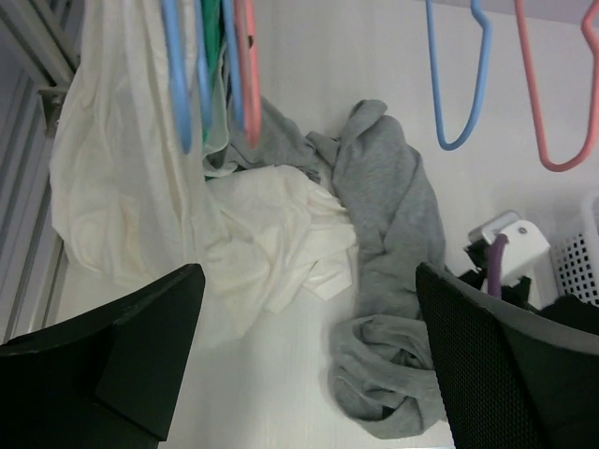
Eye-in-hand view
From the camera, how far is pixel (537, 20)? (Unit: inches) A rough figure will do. The camera is 27 inches from pixel (537, 20).
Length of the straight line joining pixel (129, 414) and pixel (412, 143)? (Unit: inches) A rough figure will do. Straight line: 21 inches.
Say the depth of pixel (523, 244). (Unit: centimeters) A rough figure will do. The camera is 30 centimeters from pixel (523, 244).
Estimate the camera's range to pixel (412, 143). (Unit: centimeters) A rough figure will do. It's roughly 55 centimeters from the lens.
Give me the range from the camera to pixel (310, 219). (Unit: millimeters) Around 441 millimeters.
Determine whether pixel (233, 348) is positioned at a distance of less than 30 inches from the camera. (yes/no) Yes.
